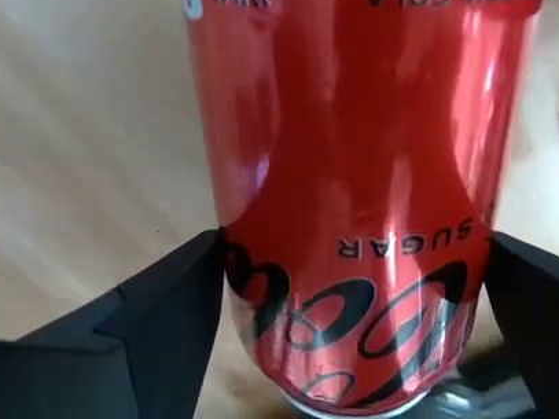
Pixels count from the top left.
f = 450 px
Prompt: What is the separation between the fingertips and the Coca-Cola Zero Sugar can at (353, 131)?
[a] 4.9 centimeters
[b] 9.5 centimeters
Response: a

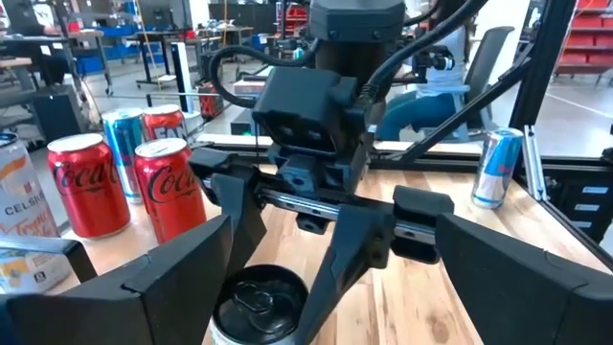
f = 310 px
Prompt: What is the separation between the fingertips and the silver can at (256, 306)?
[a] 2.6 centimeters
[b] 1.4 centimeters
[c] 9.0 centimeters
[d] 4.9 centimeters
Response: c

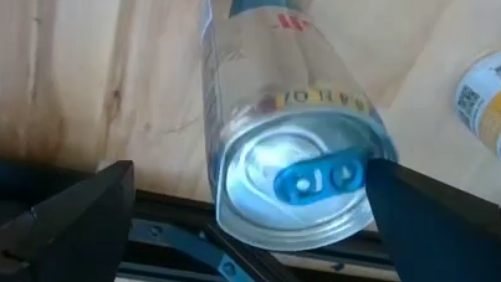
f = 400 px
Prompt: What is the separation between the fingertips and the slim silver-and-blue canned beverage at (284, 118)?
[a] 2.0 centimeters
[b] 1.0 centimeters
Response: a

